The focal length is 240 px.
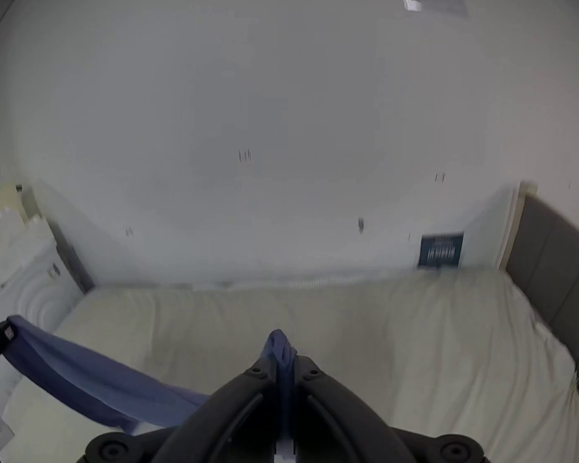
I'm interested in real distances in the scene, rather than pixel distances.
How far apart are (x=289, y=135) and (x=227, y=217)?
350 millimetres

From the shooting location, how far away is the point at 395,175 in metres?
0.689

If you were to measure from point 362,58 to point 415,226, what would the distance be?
1.849 ft

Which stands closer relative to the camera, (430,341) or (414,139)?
(430,341)

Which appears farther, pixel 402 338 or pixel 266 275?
pixel 266 275

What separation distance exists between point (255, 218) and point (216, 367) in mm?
492

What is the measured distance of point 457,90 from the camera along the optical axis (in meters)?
0.511

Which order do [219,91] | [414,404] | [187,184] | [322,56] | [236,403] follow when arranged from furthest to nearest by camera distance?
[187,184]
[219,91]
[322,56]
[414,404]
[236,403]

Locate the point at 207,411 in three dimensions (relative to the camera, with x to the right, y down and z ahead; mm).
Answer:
(-26, 56, 56)

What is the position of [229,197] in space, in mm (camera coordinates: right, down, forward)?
(-201, -118, 778)

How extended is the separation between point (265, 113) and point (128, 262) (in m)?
0.929

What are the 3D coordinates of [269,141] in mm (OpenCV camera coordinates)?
(-59, -276, 684)

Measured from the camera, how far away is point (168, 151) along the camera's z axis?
2.347 feet

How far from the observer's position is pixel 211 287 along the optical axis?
32.21 inches

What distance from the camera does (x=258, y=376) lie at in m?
0.081

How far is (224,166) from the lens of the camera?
0.730m

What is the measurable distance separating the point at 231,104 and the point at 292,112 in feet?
0.599

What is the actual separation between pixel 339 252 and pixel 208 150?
568 mm

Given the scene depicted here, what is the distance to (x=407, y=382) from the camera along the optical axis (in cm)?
39.0

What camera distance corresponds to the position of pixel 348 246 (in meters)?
0.813

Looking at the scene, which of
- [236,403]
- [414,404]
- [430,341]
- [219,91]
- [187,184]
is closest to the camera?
[236,403]

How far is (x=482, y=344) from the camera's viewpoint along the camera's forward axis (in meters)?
0.396

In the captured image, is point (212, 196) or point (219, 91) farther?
point (212, 196)
